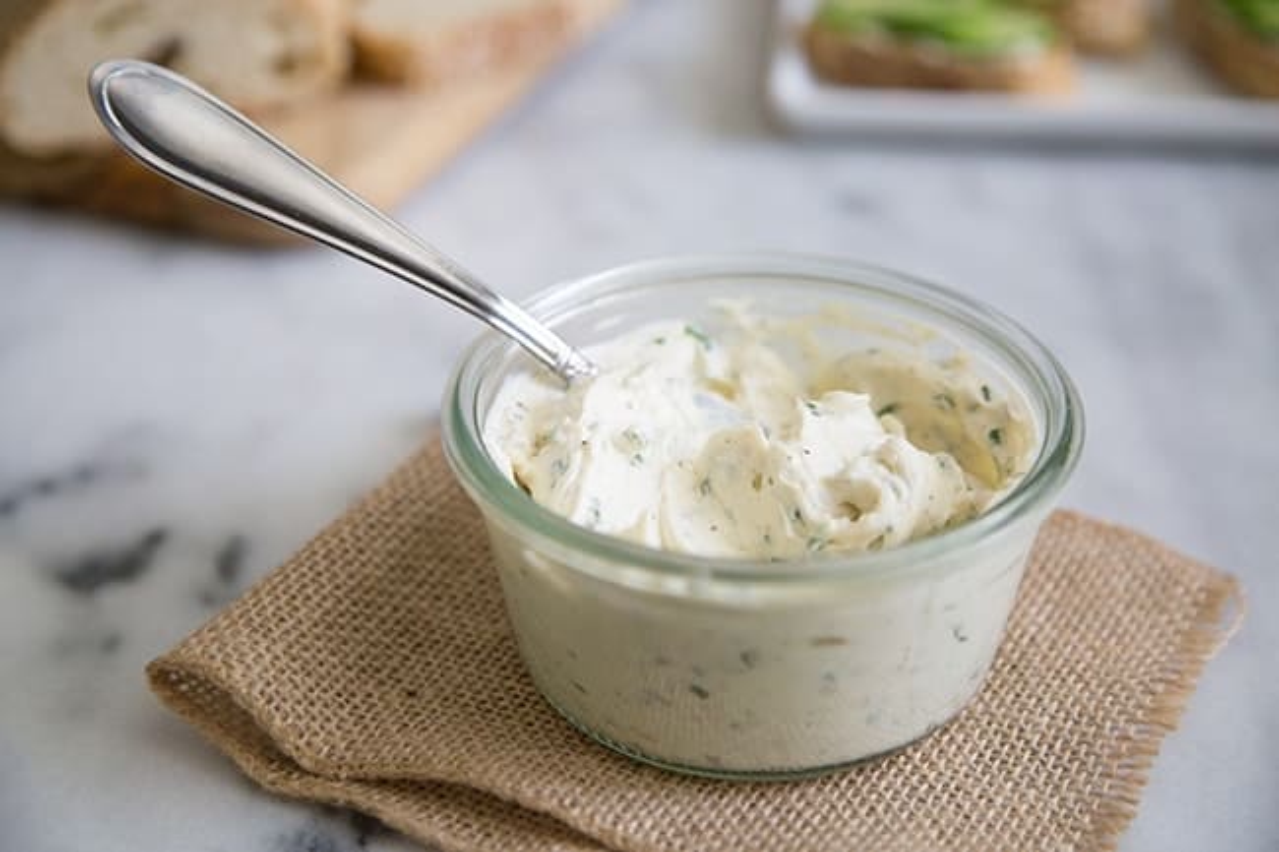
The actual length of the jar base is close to 7 centimeters.
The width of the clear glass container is 9 centimeters.
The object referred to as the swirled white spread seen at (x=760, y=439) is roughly 9 centimeters long.
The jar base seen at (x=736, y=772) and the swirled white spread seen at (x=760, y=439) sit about 6 centimeters from each other.
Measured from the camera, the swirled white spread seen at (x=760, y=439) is 39 centimeters away.
